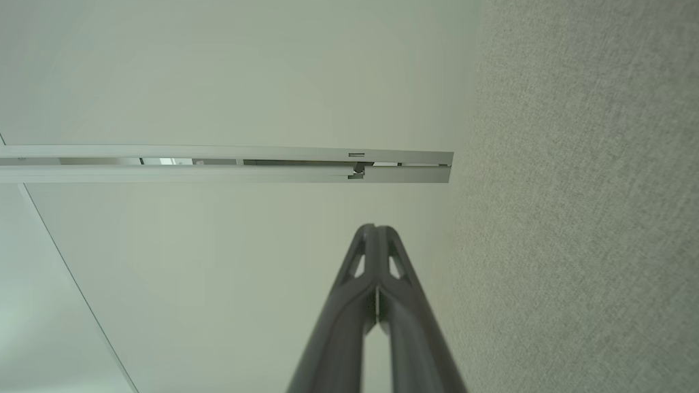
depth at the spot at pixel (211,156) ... 48 centimeters.
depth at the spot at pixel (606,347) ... 16 centimeters.
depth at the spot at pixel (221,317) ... 64 centimeters.
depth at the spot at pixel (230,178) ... 50 centimeters.
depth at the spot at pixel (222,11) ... 41 centimeters.
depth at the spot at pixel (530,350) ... 23 centimeters.
